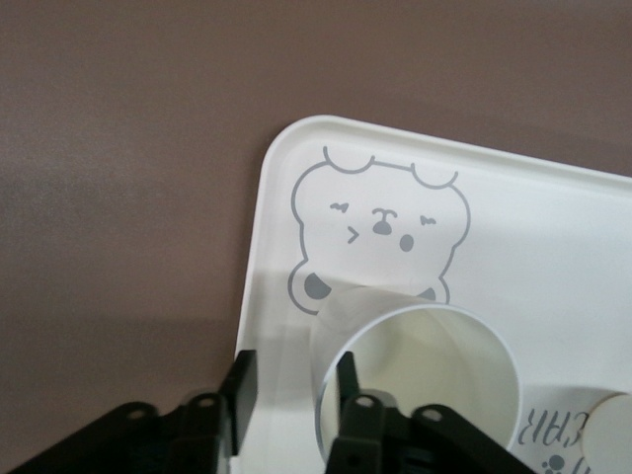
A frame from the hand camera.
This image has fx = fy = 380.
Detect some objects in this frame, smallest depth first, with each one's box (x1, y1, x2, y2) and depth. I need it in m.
- white cup: [310, 287, 521, 459], 0.209 m
- white tray: [238, 117, 632, 474], 0.229 m

